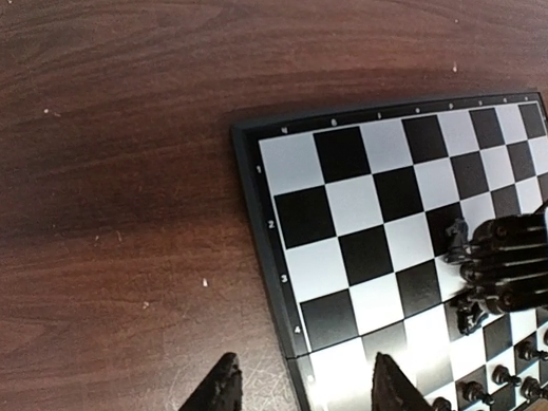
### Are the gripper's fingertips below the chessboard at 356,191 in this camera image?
Yes.

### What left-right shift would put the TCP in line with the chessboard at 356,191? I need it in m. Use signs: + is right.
+0.03

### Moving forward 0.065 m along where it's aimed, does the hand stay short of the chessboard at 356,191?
Yes.

